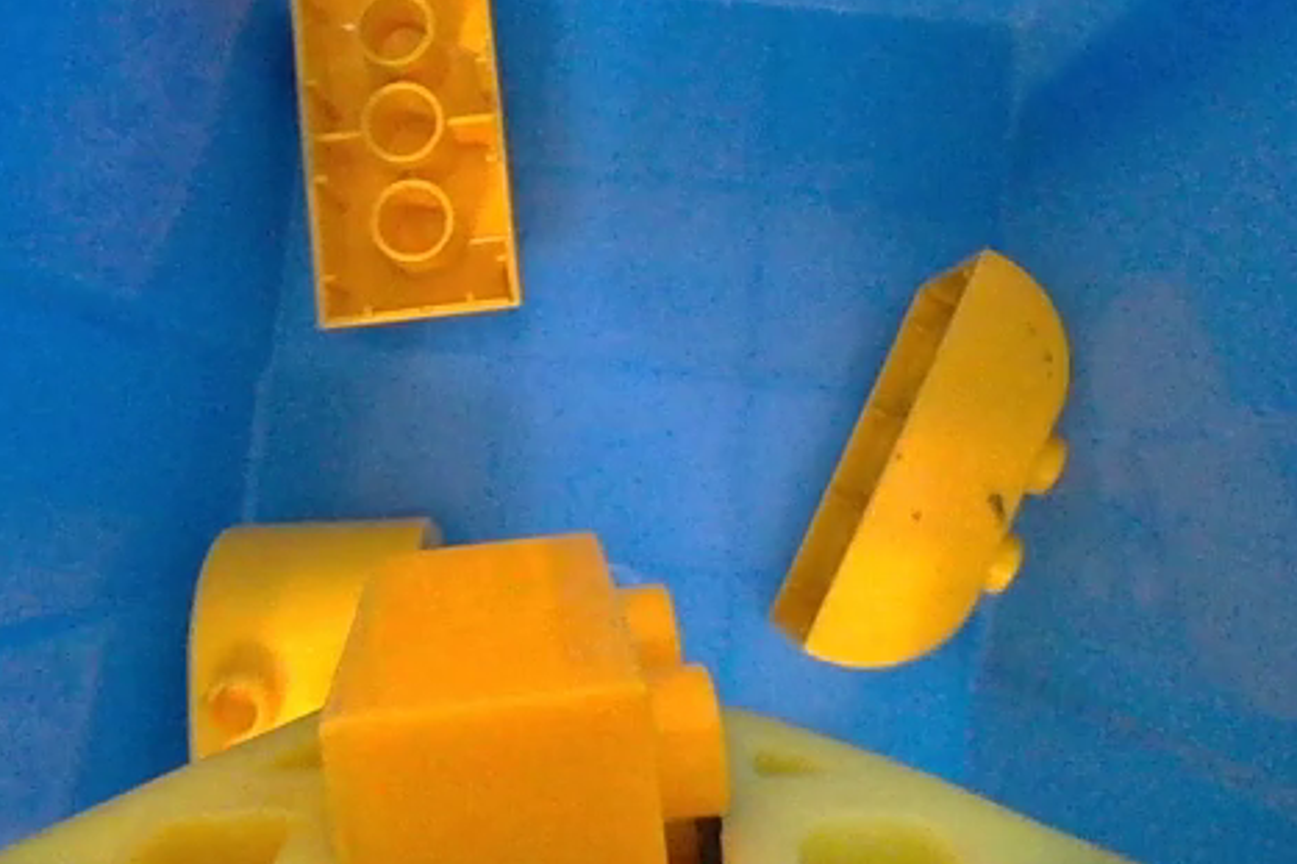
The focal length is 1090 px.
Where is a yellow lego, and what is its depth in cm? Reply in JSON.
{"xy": [404, 115], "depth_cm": 17.6}
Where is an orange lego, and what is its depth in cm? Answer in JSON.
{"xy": [520, 726], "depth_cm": 5.9}
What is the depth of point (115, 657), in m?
0.14
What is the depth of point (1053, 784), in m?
0.15
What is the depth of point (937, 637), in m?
0.15
